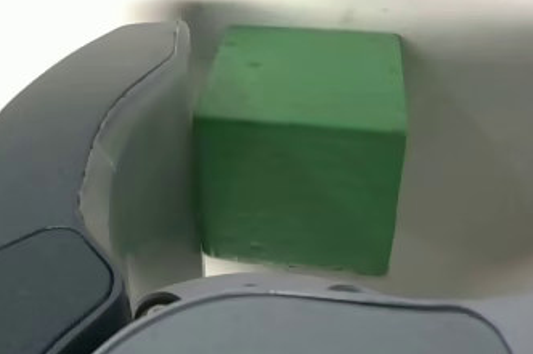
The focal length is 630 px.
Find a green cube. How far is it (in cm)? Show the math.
Position in the image: (299, 148)
Edge pixels: (194, 143), (404, 155)
Span in pixels = sqrt((404 - 194)**2 + (155 - 143)**2) = 210 px
True span ~ 3.9 cm
Distance = focal length * true span / span in pixels = 630 * 3.9 / 210 = 11.7 cm
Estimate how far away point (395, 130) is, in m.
0.113
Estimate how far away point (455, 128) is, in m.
0.153
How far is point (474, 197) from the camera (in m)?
0.163
